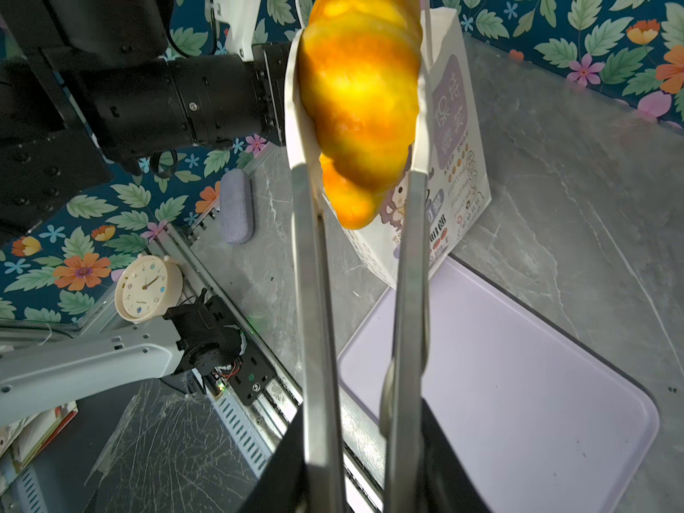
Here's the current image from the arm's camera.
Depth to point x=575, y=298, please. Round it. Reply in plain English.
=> 41 cm from the camera.
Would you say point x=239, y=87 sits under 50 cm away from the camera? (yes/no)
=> Yes
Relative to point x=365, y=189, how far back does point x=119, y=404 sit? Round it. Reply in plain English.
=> By about 46 cm.
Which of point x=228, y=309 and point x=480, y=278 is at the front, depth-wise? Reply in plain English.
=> Point x=480, y=278 is closer to the camera.
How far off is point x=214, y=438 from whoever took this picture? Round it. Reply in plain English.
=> It's roughly 51 cm from the lens.
